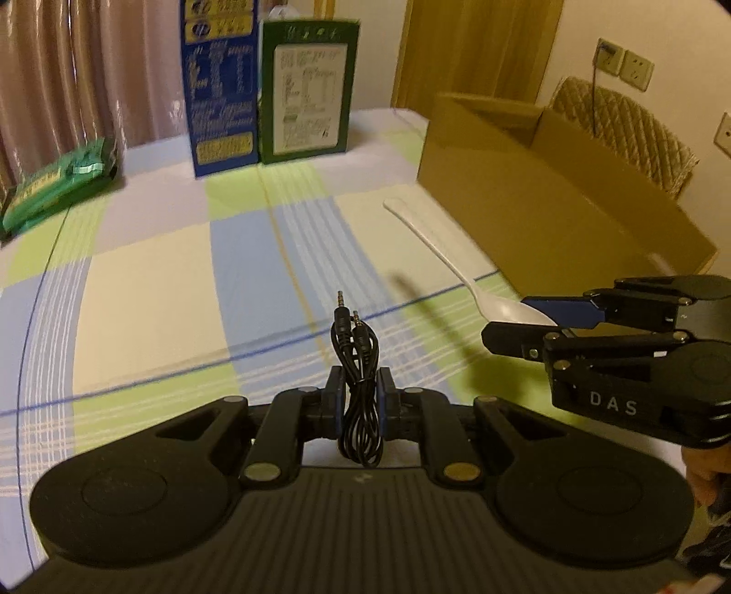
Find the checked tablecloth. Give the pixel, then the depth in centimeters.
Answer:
[151, 283], 27.6 centimeters

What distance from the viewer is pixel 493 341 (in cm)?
17.7

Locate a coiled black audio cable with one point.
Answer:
(359,366)

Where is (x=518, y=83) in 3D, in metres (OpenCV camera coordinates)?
(0.425, -0.574, 0.732)

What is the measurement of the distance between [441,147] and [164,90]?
3.913ft

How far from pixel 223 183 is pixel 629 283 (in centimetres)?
43.1

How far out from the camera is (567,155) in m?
0.407

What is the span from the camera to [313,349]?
25.7 cm

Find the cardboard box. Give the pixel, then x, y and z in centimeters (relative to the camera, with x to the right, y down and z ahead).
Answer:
[548,206], at (15.7, -7.4, 25.1)

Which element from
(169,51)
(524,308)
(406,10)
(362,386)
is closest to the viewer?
(362,386)

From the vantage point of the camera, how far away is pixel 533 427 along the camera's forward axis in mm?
77

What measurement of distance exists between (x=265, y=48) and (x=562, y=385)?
41.8 cm

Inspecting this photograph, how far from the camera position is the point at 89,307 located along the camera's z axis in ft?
0.804

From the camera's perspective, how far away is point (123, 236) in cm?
31.2

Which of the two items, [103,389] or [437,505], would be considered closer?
[437,505]

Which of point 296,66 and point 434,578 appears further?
point 296,66

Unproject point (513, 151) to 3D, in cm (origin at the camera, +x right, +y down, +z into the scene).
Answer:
(13.6, -12.8, 26.8)

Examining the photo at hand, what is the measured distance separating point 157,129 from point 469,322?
1.362m

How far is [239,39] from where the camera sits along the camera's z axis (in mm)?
289

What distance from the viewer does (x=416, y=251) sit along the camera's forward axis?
1.135 feet
